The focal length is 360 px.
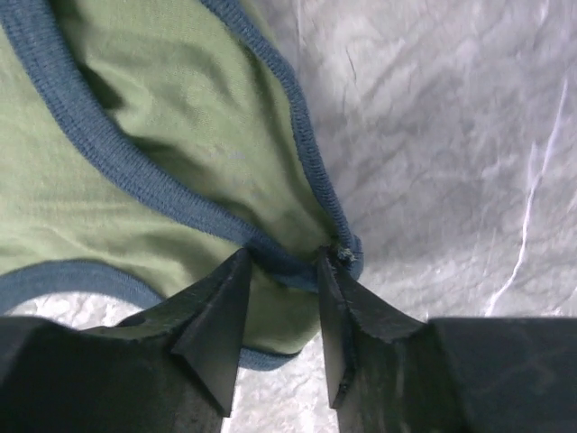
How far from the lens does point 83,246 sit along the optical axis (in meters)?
0.148

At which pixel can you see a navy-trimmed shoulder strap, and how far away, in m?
[271,194], 0.135 m

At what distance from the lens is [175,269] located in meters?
0.149

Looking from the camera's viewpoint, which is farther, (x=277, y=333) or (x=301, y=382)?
(x=301, y=382)

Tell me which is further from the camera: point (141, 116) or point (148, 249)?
point (148, 249)

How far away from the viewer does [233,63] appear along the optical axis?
0.118 metres

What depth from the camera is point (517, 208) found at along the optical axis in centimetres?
13.6

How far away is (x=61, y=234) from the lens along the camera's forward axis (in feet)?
0.478

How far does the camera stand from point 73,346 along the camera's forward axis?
0.039 meters

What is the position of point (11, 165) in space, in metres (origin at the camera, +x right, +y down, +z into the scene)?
(-0.112, -0.019, 0.138)

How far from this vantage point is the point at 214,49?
117 millimetres

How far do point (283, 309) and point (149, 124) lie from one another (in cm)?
9.3

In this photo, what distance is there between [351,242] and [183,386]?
0.290 feet

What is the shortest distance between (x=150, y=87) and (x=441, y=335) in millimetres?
122

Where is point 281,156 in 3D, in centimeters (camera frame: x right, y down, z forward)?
(-0.5, -2.1, 12.9)

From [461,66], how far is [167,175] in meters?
0.110

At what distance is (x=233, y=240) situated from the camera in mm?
142
